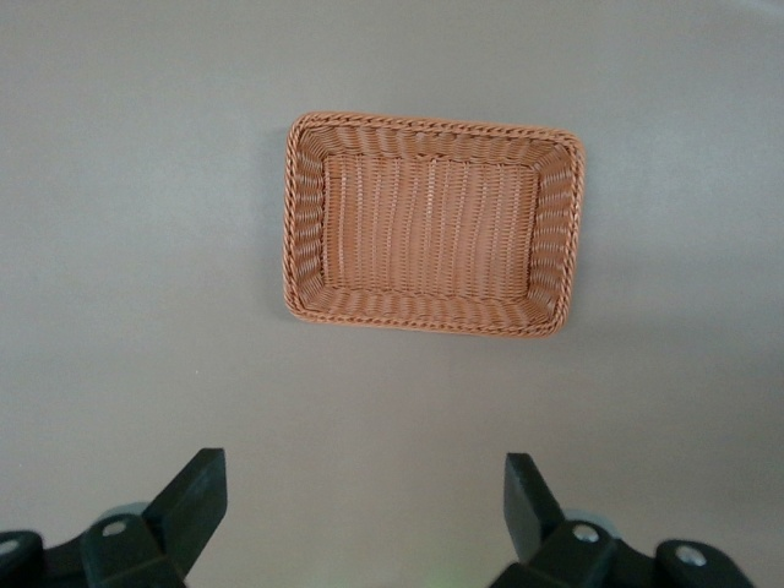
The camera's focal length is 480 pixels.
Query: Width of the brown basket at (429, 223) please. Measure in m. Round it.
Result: ~0.24 metres
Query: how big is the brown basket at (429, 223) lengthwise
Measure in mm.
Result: ~340 millimetres
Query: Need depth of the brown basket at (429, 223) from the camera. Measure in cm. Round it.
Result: ~61 centimetres
